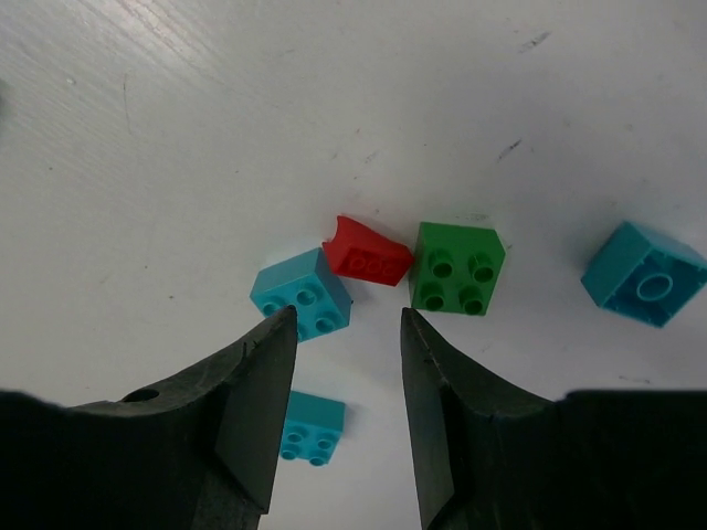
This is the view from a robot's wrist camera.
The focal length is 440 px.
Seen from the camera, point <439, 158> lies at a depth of 16.4 centimeters.
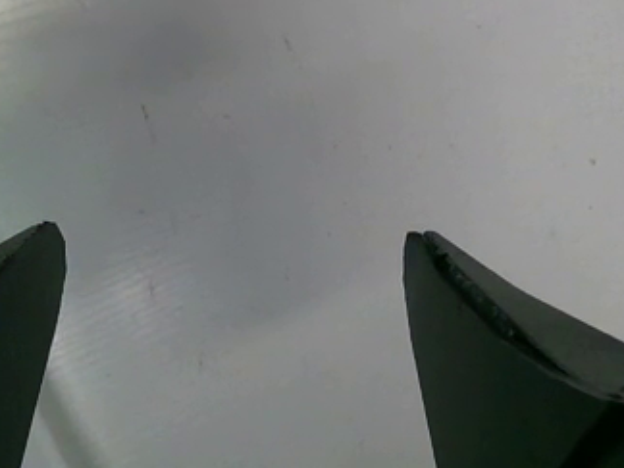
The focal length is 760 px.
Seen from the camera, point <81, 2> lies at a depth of 26.6 centimeters.
